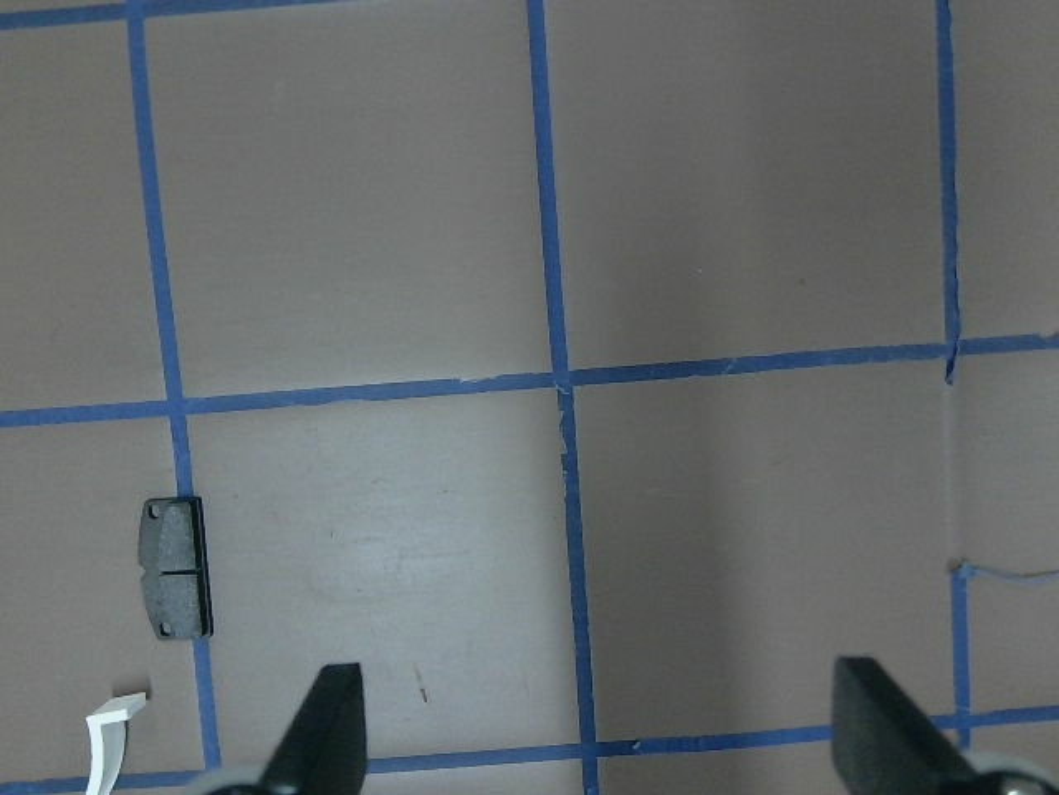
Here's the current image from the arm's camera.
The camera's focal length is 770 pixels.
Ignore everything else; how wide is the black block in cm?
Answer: I'd say 4.2 centimeters.
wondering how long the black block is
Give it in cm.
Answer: About 9.0 centimeters.
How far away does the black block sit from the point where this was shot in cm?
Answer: About 47.2 centimeters from the camera.
